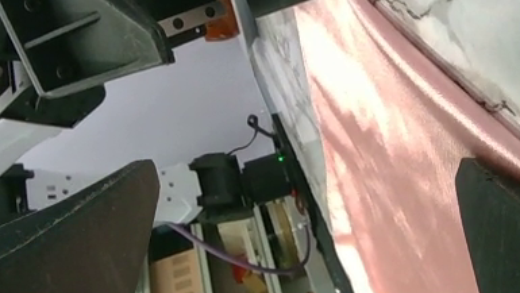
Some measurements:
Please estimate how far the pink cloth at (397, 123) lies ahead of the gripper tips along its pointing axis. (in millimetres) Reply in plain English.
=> Ignoring sideways offset, the pink cloth at (397, 123) is ahead of the fingertips along the approach axis by 40 millimetres.
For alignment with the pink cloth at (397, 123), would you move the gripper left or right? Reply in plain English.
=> Relative to the end effector, the pink cloth at (397, 123) falls on the right.
